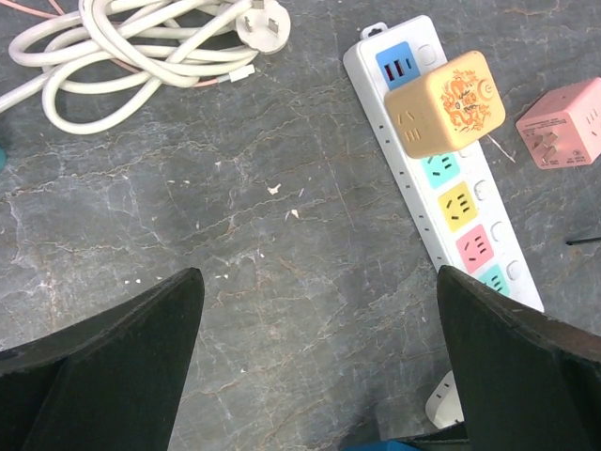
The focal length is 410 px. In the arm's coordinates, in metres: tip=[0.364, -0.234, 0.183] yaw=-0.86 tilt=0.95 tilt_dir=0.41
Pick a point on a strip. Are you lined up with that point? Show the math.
Strip: at (426, 188)
Where the gripper would land if it went straight down: (234, 253)
Error right in the image ≈ 0.152 m
Error up in the image ≈ 0.051 m
Image right, in the arm's axes = (cos(yaw), sin(yaw)) = (cos(-0.86), sin(-0.86)) = (0.652, -0.758)
Image up, in the arm's axes = (-sin(yaw), cos(yaw)) = (0.758, 0.652)
Move = error right · image right + error up · image up = 0.152 · (0.652, -0.758) + 0.051 · (0.758, 0.652) = (0.138, -0.082) m
Goal = tip + move = (0.364, -0.234) + (0.138, -0.082) = (0.502, -0.316) m
Length of the move = √(0.138² + (-0.082)²) = 0.161 m
Lined up (within 0.02 m)? 0.161 ≥ 0.02, so no
